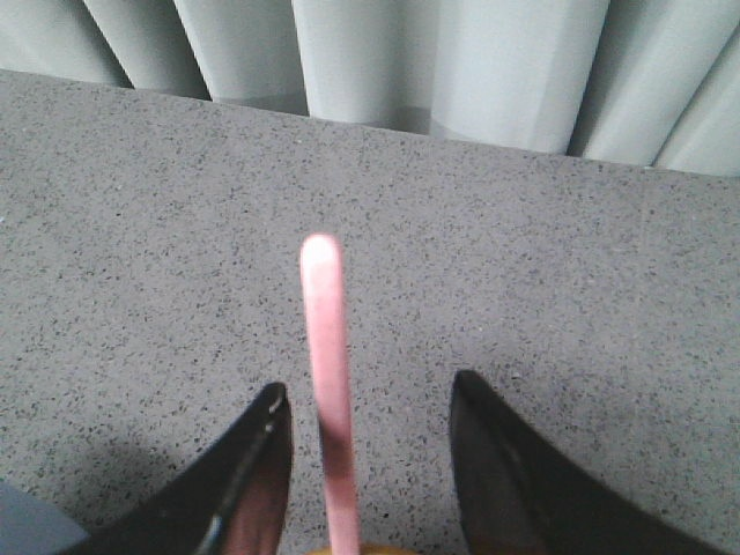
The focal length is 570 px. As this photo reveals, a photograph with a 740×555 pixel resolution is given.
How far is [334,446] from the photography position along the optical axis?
0.106m

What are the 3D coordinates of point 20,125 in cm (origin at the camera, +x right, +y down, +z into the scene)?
(-25.9, -10.4, 43.1)

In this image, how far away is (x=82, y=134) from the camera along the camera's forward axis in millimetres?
421

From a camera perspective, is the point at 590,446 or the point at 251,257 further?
the point at 251,257

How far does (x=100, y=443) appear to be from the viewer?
0.982 ft

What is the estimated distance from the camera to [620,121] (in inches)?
13.99

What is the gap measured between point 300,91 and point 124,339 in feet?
0.768

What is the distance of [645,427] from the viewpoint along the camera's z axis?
287 millimetres

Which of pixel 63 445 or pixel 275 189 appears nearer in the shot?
pixel 63 445

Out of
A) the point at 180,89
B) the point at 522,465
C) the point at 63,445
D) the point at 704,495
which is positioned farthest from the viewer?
the point at 180,89

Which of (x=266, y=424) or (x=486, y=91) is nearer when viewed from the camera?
(x=266, y=424)

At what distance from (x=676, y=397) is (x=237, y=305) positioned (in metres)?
0.243

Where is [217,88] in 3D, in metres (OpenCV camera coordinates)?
(-0.113, -0.134, 0.436)

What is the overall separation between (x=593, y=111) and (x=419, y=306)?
17.6 cm

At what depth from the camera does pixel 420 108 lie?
42.8 centimetres

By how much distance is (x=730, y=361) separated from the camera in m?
0.302

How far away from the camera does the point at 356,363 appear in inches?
12.34

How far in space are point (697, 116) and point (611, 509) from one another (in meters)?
0.337

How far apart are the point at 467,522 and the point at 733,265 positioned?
302 millimetres

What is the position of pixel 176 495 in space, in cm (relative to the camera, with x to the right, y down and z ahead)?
(-2.5, 3.0, 7.4)

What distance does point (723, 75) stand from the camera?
1.024ft

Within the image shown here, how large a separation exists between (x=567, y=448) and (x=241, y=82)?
1.101ft

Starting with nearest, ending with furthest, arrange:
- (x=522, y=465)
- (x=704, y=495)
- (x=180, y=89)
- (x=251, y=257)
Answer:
(x=522, y=465) → (x=704, y=495) → (x=251, y=257) → (x=180, y=89)
